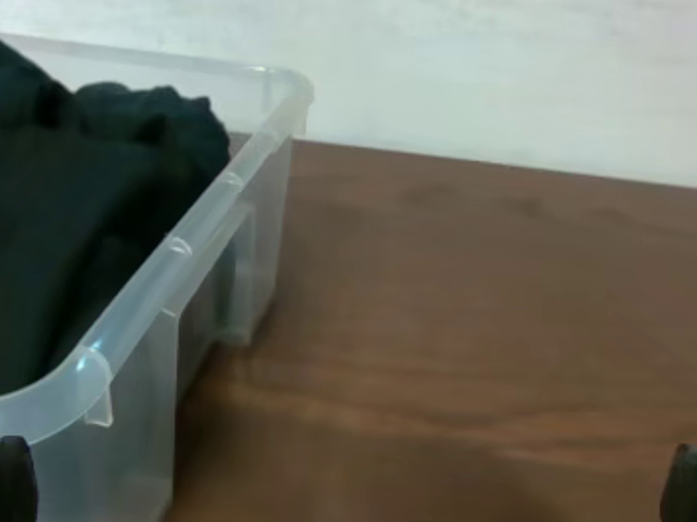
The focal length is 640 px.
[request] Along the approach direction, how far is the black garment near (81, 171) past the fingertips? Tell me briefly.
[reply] 153 mm along the approach axis.
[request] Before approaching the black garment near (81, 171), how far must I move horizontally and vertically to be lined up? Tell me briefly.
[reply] Jog 98 mm to the left and 4 mm up.
